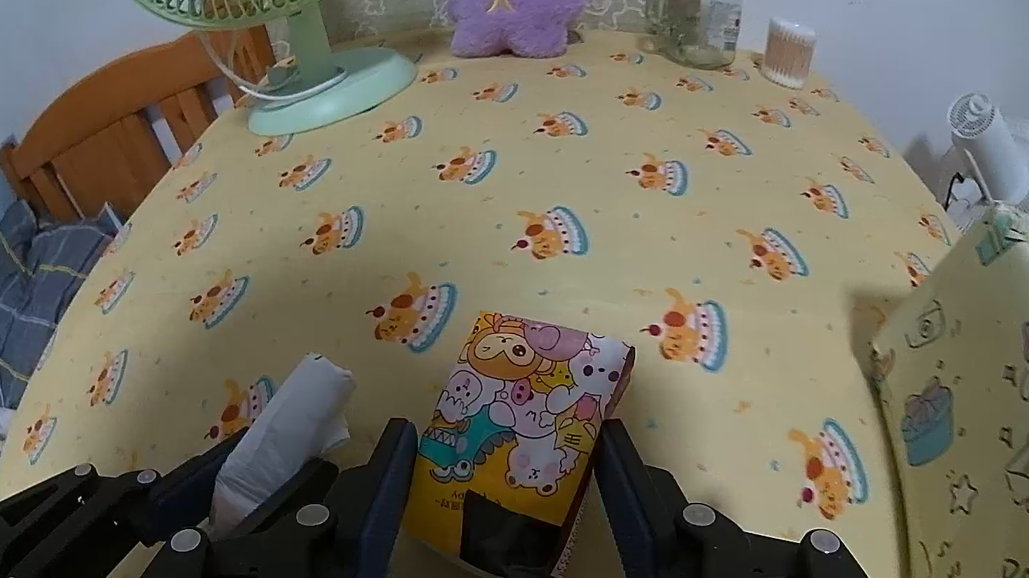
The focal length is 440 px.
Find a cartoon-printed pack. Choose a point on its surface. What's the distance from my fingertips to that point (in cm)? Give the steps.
Where the fingertips would meet: at (508, 440), depth ≈ 12.9 cm
Cartoon-printed pack: at (520, 423), depth ≈ 11.4 cm
Ahead = object depth - fingertip depth = 11.4 - 12.9 = -1.5 cm
Right of the fingertips ≈ 0.3 cm
Down from the fingertips ≈ -0.9 cm
Total distance = √(ahead² + right² + down²) = √((-1.5)² + 0.3² + (-0.9)²) = 1.8 cm
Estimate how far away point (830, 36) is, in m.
0.374
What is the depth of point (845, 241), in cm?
20.0
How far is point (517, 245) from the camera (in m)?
0.209
